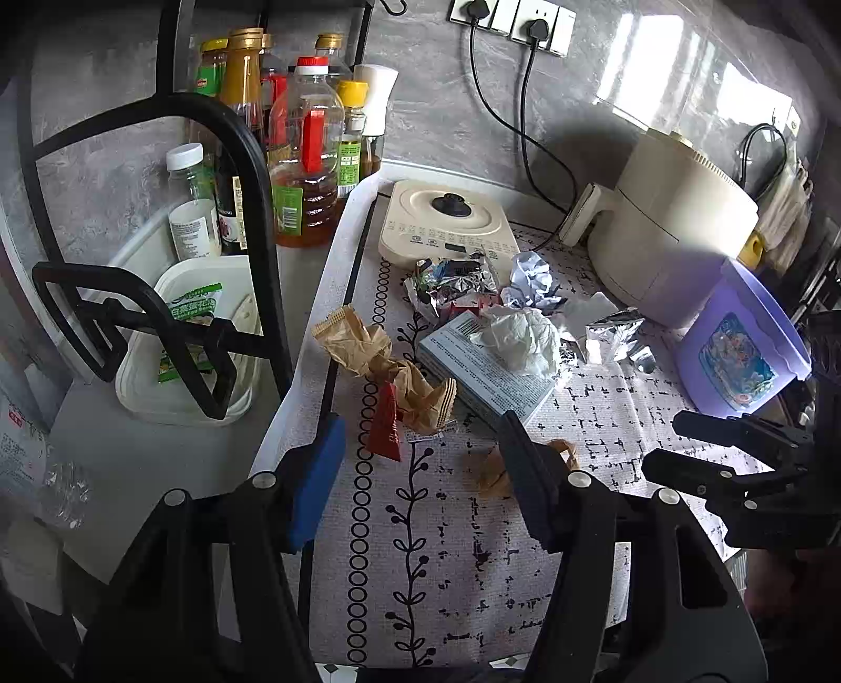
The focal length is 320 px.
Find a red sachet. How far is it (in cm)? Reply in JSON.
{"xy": [383, 442], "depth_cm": 19.4}
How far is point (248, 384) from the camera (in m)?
0.200
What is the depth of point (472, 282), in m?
0.292
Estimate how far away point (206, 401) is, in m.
0.148
